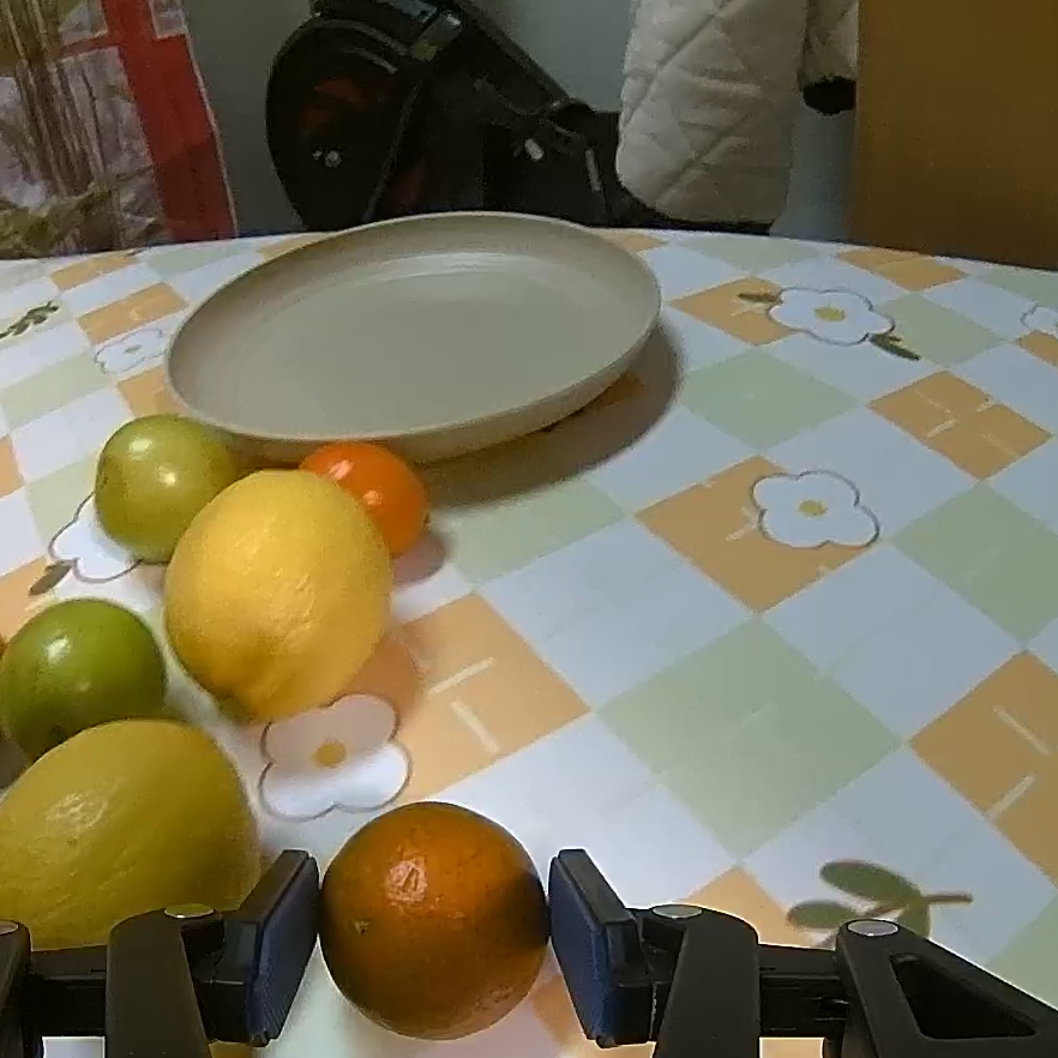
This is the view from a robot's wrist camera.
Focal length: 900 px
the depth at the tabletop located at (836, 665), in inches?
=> 8.6 in.
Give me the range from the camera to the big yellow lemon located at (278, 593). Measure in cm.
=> 20.2 cm.
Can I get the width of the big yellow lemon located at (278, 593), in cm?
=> 6.0 cm.
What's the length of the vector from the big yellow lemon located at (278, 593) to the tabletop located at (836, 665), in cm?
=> 14.3 cm.
